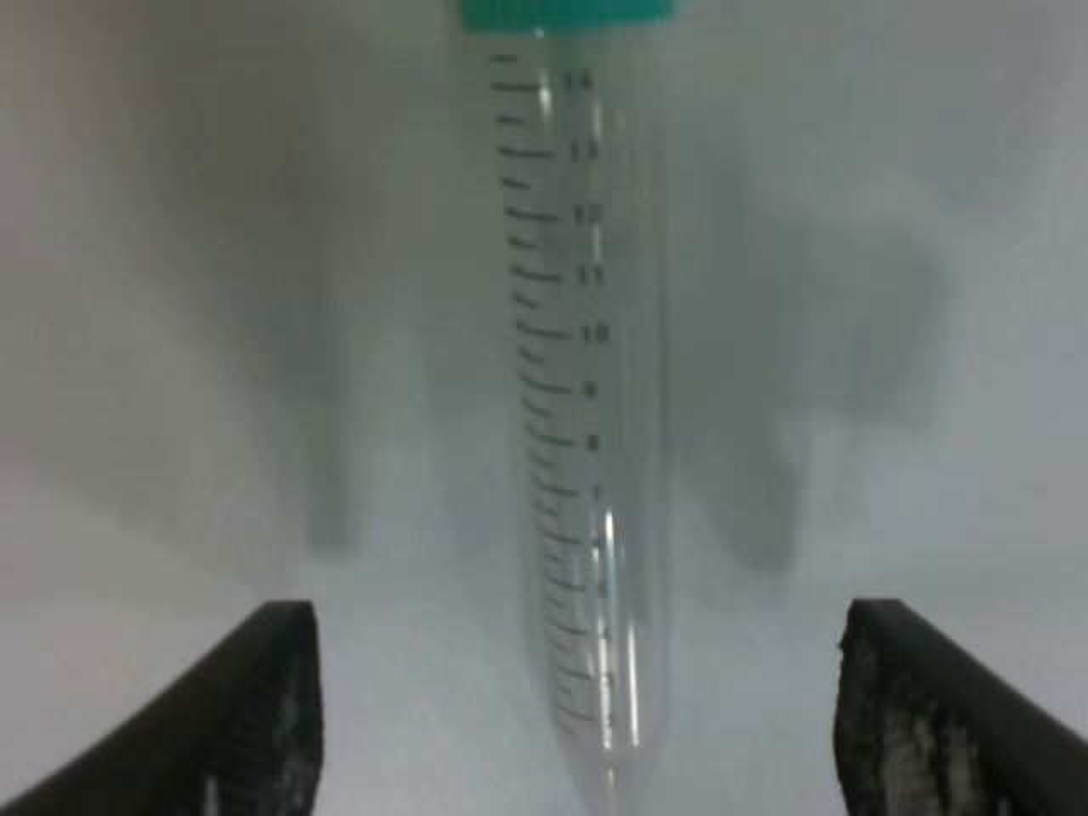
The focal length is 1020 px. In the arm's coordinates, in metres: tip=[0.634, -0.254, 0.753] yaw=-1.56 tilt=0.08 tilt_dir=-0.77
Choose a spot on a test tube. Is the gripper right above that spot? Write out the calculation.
Test tube: pixel (578, 427)
Spot straight below the gripper: (562, 566)
Offset right in the picture: about 0.002 m
Offset up in the picture: about 0.021 m
Picture right, in the arm's axes = (cos(yaw), sin(yaw)) = (cos(-1.56), sin(-1.56)) = (0.011, -1.000)
Picture up, in the arm's axes = (-sin(yaw), cos(yaw)) = (1.000, 0.011)
Move = offset right * picture right + offset up * picture up = 0.002 * (0.011, -1.000) + 0.021 * (1.000, 0.011) = (0.021, -0.002) m
Goal = tip + move = (0.634, -0.254) + (0.021, -0.002) = (0.655, -0.256) m
Distance to move = sqrt(0.021^2 + (-0.002)^2) = 0.021 m
Lined up (within 0.02 m)? 0.021 >= 0.02, so no
